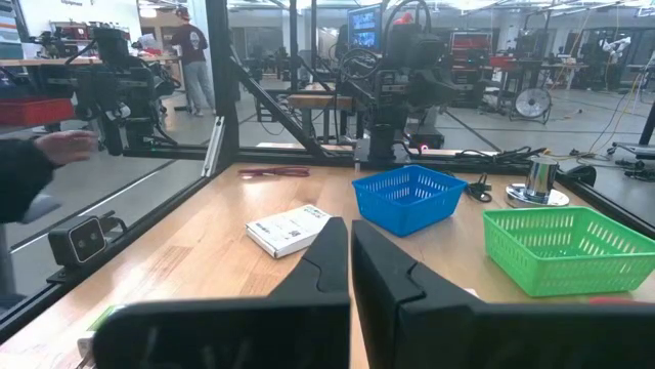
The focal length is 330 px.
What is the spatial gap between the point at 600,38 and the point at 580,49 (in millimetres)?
206

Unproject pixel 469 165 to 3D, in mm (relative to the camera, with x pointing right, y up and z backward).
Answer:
(311, 37, -729)

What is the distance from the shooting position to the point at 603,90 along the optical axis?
153.46 inches

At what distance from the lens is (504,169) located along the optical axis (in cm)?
71.8

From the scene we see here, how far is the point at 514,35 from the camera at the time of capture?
3945mm

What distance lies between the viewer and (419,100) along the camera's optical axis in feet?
1.83

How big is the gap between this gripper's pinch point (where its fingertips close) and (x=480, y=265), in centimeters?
35.8

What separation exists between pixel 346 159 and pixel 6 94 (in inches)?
127.81

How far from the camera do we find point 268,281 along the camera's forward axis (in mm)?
376

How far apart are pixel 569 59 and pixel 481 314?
5.07 meters

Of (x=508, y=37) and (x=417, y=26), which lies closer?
(x=417, y=26)

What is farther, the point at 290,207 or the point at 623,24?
the point at 623,24

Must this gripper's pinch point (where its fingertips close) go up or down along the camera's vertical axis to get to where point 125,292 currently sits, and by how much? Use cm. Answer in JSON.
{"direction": "down", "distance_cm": 10.1}

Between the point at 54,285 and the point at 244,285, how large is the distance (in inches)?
8.17

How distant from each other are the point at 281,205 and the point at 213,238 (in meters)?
0.14

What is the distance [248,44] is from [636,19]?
14.094 feet

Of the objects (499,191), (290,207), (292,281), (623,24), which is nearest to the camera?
(292,281)

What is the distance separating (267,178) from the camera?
0.69 m

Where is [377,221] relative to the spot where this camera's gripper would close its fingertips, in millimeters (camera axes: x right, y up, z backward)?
(63, -41, -390)

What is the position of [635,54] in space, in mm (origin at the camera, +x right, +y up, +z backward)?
(3426, 1419, -3673)

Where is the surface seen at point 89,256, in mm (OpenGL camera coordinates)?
(-288, -90, -396)

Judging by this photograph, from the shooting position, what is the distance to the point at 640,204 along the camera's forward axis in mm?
2686

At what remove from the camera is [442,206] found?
0.50 m

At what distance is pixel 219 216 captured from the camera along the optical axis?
529 millimetres

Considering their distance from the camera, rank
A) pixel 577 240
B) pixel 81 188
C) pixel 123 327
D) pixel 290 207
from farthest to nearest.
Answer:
1. pixel 81 188
2. pixel 290 207
3. pixel 577 240
4. pixel 123 327

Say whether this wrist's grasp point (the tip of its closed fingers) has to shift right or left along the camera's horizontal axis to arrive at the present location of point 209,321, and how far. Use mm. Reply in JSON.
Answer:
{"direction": "left", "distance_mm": 23}

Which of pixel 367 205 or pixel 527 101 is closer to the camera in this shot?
pixel 367 205
